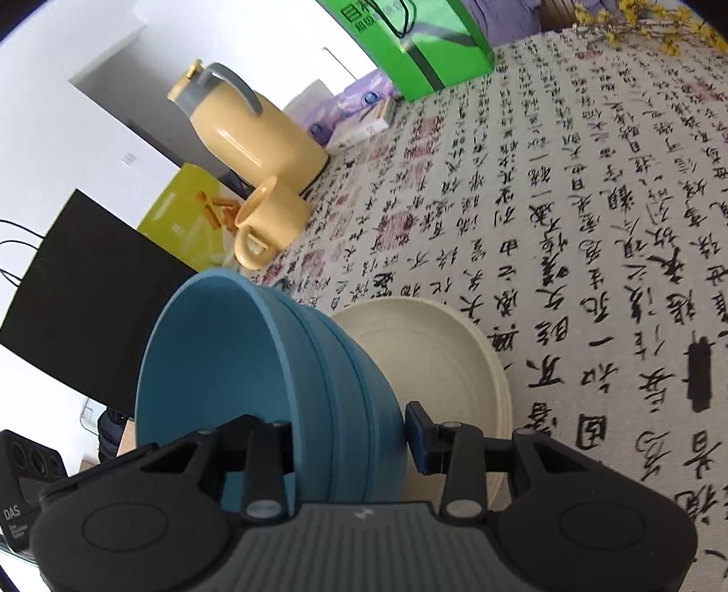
Prompt: The yellow mug seen at (x=269, y=223) is it farther from camera than the point at (x=596, y=207)?
Response: Yes

Prompt: Distance of the point at (x=361, y=40) from camera < 76 cm?
Response: Yes

Prompt: How far away does the cream plate seen at (x=437, y=355) sit from the point where this was shot, in cm?
Response: 21.3

Prompt: distance from camera to the black bag seen at (x=90, y=296), in cm?
Response: 37.0

Prompt: Find the distance between the point at (x=341, y=400) and the camera. [cm]
Response: 9.8

Prompt: Give the range difference of the point at (x=601, y=153) relative to the point at (x=652, y=391). [cm]
Response: 10.1

Prompt: Which has the larger distance to the camera, the point at (x=218, y=462) or the point at (x=590, y=103)?
Response: point at (x=590, y=103)

